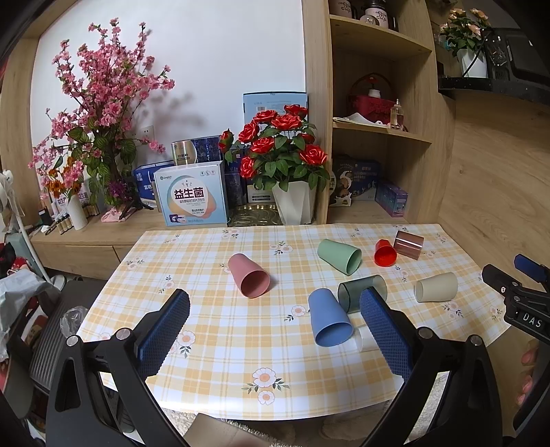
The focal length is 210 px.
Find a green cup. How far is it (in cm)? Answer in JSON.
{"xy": [339, 256], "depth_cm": 49.7}
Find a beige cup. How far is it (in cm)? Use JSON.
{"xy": [436, 287], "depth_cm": 36.8}
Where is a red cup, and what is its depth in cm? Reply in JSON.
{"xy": [385, 253], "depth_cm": 53.3}
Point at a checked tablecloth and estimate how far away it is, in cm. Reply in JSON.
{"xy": [213, 330], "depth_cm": 37.6}
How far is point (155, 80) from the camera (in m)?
0.63
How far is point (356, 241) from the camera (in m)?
0.64
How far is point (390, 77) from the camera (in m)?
0.71
